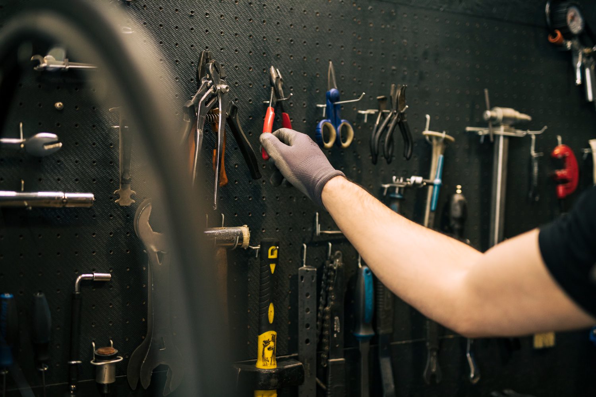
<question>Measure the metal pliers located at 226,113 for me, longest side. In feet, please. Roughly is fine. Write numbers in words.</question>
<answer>one foot</answer>
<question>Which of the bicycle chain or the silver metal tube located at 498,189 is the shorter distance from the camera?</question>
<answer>the bicycle chain</answer>
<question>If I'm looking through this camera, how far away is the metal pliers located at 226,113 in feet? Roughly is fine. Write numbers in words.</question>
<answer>four feet</answer>
